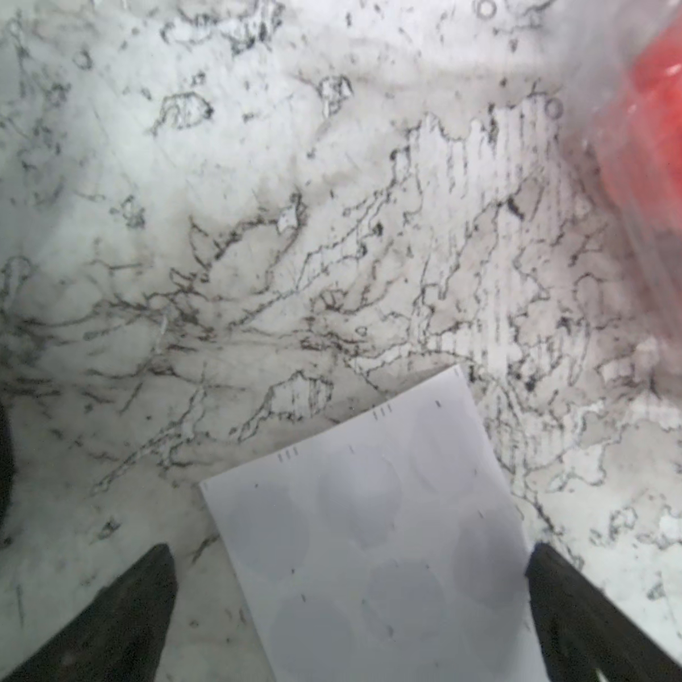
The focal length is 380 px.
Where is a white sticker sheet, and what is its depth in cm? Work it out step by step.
Pixel: (375, 532)
Opposite edges: (253, 622), (519, 516)
Size in pixels = sqrt((519 - 253)^2 + (622 - 516)^2) = 286 px
True size: about 7.2 cm
Depth = focal length * true size / size in pixels = 380 * 7.2 / 286 = 9.6 cm
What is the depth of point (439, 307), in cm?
9.7
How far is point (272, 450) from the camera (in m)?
0.096
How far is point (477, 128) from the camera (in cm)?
9.7
